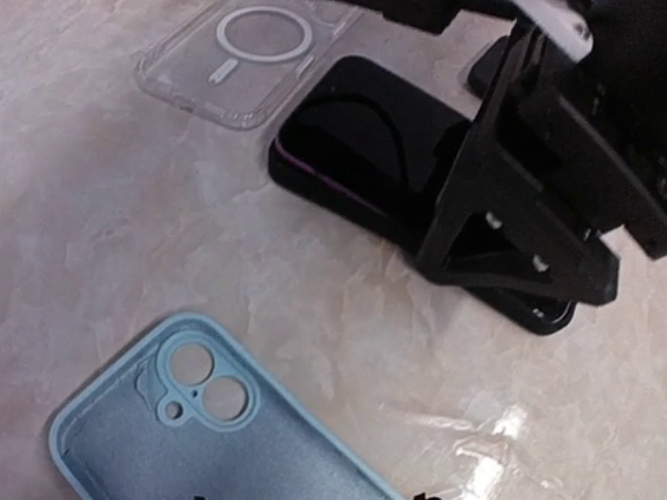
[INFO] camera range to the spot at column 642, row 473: 175 mm
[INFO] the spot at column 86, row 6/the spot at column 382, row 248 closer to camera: the spot at column 382, row 248
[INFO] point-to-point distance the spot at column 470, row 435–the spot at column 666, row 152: 122 mm
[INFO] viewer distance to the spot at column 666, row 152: 120 mm
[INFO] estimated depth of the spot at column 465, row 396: 179 mm
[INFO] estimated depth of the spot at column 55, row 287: 169 mm
